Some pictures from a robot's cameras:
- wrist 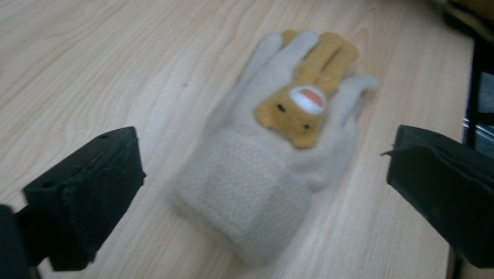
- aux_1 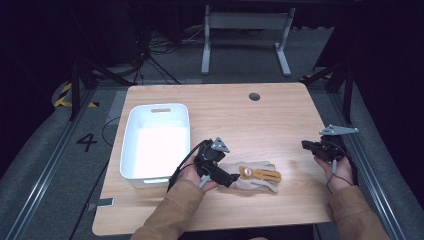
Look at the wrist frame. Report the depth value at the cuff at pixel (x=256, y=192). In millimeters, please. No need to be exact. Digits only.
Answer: 141
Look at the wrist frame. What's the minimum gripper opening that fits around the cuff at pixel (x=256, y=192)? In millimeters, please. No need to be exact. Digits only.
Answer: 76
